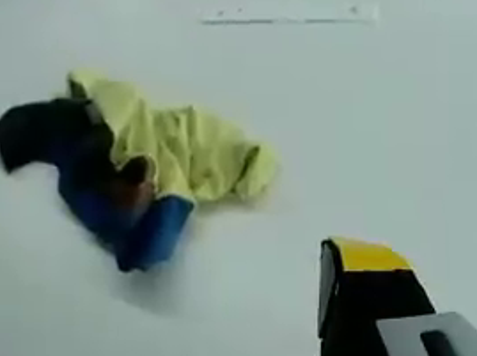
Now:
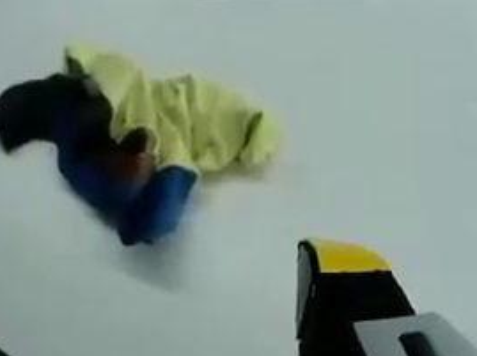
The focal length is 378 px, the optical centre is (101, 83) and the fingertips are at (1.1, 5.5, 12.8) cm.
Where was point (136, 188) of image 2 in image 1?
[135, 216]
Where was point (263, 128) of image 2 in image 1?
[260, 161]
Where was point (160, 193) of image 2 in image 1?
[157, 222]
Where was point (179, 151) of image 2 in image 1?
[178, 180]
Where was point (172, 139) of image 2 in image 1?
[171, 167]
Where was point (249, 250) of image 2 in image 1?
[242, 279]
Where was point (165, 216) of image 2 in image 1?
[161, 245]
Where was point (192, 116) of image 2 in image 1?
[191, 146]
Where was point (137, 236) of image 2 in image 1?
[133, 263]
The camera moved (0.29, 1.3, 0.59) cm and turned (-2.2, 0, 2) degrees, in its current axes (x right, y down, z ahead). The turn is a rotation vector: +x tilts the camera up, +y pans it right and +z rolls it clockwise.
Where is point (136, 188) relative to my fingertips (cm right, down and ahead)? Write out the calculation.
Match in image 1: (135, 216)
Lens distortion: too large to triangulate
Estimated depth: about 27.7 cm
Right of the camera: about 2.7 cm
Down from the camera: about 8.0 cm
Offset = (right, down, depth) - fingertips = (2.7, 8.0, 27.7) - (1.1, 5.5, 12.8) = (1.6, 2.5, 14.9) cm
Is that point where the fingertips would close? no
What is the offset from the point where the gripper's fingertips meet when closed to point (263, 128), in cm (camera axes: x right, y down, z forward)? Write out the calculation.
Match in image 1: (260, 161)
Lens distortion: too large to triangulate
Estimated depth: about 29.4 cm
Right of the camera: about 13.6 cm
Down from the camera: about 3.8 cm
Offset = (right, down, depth) - fingertips = (13.6, 3.8, 29.4) - (1.1, 5.5, 12.8) = (12.5, -1.7, 16.6) cm
Is that point where the fingertips would close? no
